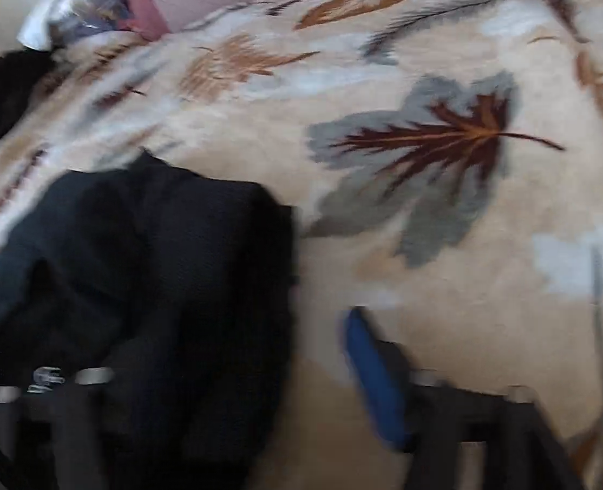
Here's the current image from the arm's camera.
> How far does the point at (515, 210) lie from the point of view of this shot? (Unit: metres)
About 0.132 m from the camera.
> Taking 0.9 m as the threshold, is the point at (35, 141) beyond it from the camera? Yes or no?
no
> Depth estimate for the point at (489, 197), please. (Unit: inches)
Looks like 5.5 in.
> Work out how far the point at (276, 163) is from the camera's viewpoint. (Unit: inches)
I'd say 7.7 in.
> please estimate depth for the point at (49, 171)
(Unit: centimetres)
Approximately 29.0 cm.
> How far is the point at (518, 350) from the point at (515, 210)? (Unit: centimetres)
Around 6.5 cm.
